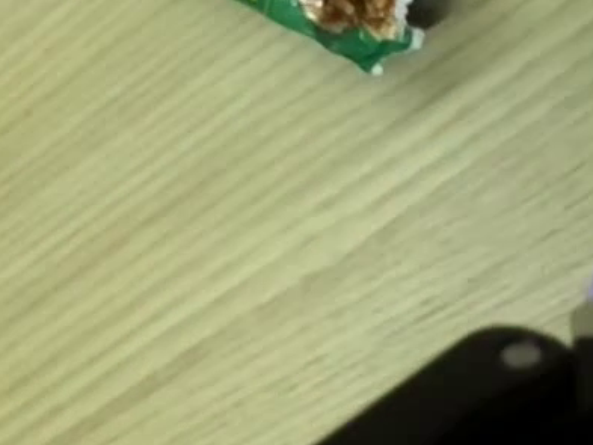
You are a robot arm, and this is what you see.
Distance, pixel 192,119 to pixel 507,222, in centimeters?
8.8 cm
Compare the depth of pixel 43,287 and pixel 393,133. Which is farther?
pixel 43,287
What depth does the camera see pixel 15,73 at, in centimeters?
31.7 cm
